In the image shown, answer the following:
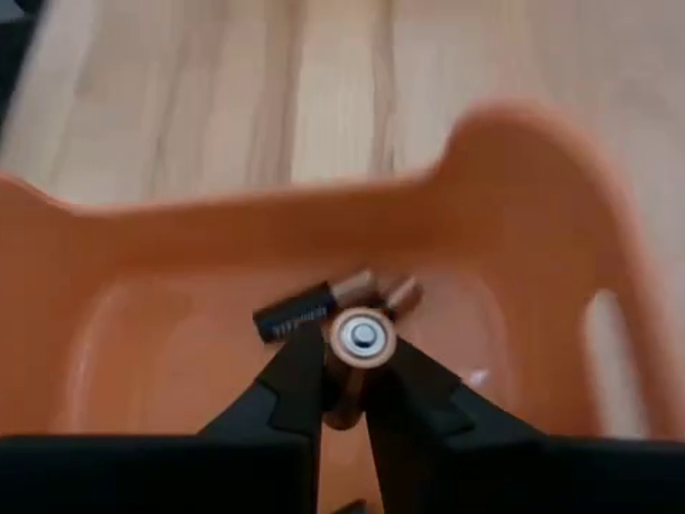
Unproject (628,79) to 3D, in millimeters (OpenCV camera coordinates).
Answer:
(119, -75, 204)

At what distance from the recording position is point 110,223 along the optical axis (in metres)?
0.164

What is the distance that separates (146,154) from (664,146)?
9.10 inches

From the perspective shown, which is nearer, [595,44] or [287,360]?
[287,360]

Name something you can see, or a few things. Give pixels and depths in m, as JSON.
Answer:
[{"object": "small copper-ended battery", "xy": [358, 339], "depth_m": 0.081}]

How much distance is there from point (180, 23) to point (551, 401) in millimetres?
272

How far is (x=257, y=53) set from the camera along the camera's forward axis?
246mm

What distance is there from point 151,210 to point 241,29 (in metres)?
0.148

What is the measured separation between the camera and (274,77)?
237 millimetres

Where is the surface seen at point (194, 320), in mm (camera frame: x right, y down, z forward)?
(-62, 27, 188)

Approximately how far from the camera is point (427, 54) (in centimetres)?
22.6

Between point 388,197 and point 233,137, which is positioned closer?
point 388,197

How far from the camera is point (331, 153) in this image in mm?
213

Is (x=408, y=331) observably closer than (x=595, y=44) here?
Yes

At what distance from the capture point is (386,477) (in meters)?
0.082

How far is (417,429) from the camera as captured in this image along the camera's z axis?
0.066m

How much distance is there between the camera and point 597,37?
0.214 metres

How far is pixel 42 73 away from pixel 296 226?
0.747 ft
